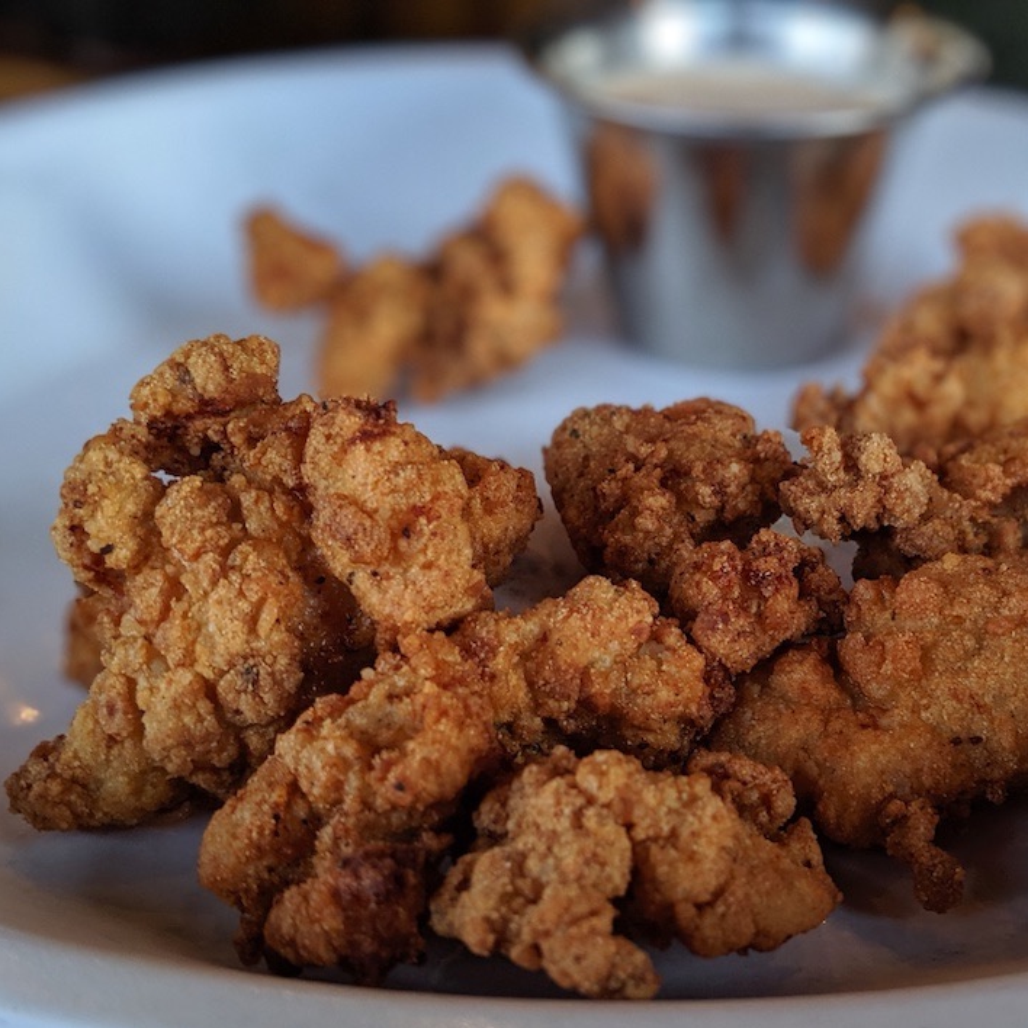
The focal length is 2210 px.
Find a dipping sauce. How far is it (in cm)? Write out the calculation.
Pixel: (735, 89)
Edges: (590, 83), (889, 95)
Apparent span = sqrt((889 - 590)^2 + (95 - 83)^2) = 299 px
Physical span ≈ 5.0 cm
Distance from the camera = focal length * physical span / apparent span = 2210 * 5.0 / 299 = 37.0 cm
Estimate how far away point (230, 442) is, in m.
0.244
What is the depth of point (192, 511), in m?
0.241
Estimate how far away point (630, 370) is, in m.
0.370
